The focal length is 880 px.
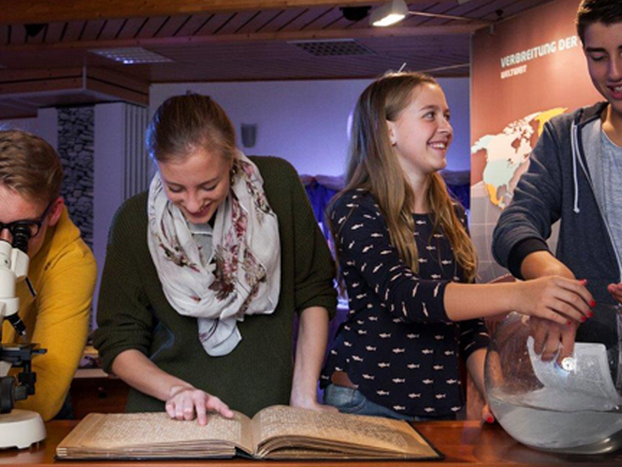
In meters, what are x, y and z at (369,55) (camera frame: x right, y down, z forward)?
(0.60, -1.82, 8.93)

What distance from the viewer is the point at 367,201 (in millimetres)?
2263

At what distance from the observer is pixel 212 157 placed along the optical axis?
6.68 ft

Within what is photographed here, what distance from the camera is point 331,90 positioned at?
10.3 metres

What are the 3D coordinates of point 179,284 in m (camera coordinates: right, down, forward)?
(-0.32, 0.13, 2.15)

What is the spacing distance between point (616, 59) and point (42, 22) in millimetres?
6298

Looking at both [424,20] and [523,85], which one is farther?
[424,20]

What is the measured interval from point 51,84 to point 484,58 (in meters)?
5.50

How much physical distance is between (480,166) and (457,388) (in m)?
4.36

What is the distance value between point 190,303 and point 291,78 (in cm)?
851

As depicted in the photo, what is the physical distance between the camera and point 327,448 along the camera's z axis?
1547 mm

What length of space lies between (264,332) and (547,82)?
3956mm

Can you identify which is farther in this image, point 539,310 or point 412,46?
point 412,46

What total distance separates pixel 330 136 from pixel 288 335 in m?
7.99

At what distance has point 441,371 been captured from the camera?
7.22ft

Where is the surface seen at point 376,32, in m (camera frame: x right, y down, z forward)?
(0.59, -1.80, 7.81)

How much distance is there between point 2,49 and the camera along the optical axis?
29.1 ft

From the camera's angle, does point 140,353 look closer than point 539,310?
No

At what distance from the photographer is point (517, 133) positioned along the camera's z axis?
19.7 feet

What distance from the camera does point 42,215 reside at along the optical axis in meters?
1.95

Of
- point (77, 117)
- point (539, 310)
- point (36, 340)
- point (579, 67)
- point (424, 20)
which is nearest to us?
point (539, 310)

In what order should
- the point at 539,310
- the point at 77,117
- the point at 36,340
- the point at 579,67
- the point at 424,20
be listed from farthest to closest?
the point at 77,117, the point at 424,20, the point at 579,67, the point at 36,340, the point at 539,310

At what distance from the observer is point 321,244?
2.41 meters
